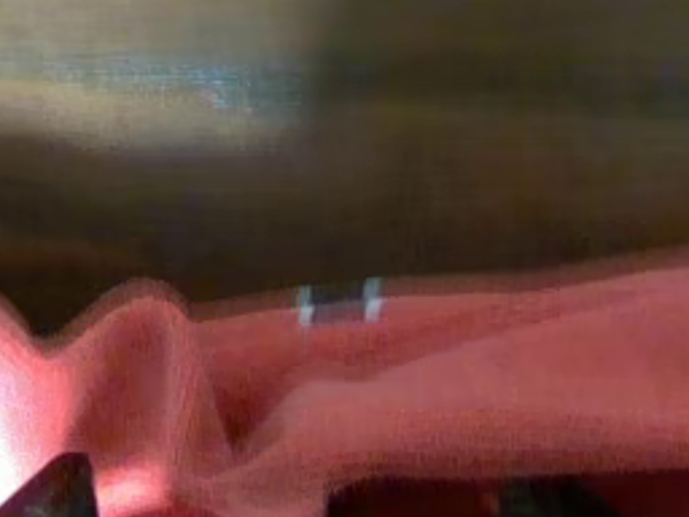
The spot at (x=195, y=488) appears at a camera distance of 0.098 meters.
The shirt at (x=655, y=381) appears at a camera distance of 0.090 meters.
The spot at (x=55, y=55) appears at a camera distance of 0.111 meters.
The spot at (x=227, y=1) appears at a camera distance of 0.107 meters.
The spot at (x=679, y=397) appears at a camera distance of 0.089 meters.
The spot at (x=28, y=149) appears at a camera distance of 0.114 meters.
